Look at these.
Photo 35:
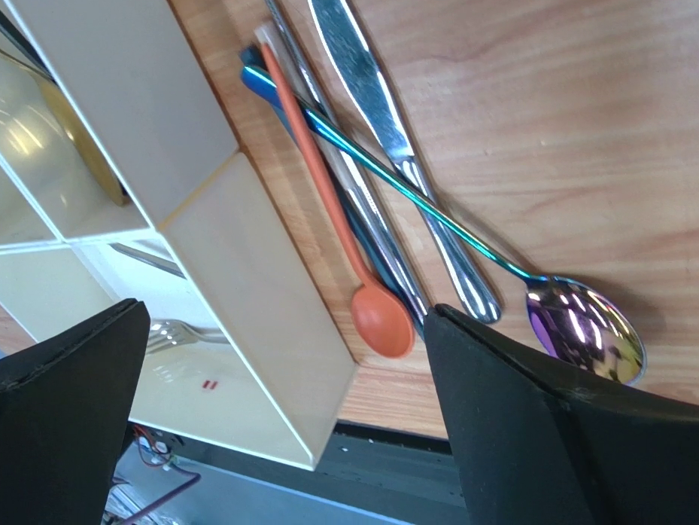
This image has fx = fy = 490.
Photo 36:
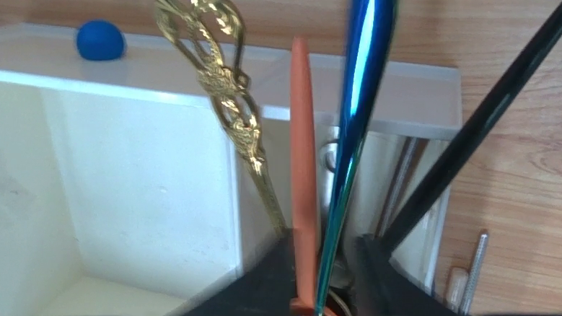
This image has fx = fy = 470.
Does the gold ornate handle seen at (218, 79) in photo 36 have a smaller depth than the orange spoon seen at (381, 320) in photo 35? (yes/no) yes
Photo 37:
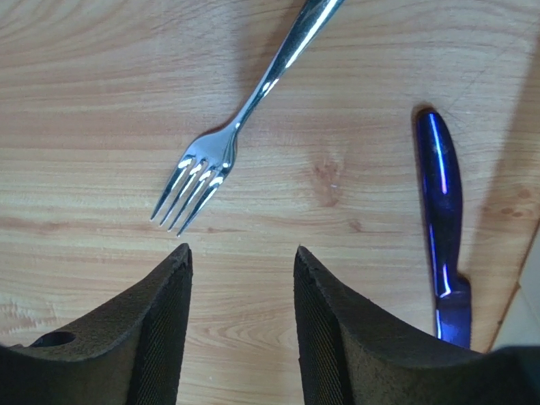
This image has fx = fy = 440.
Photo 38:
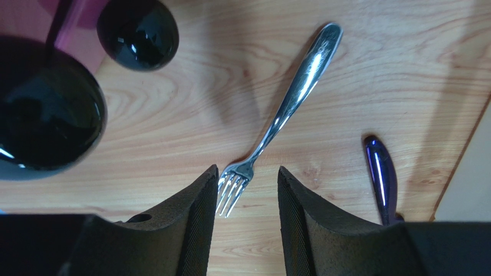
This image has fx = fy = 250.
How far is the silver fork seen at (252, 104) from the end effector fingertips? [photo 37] 3.1 inches
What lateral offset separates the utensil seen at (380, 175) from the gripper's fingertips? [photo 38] right by 3.8 inches
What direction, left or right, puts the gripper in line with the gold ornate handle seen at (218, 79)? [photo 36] left
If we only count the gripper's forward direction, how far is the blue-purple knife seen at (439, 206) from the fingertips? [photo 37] 2.0 inches
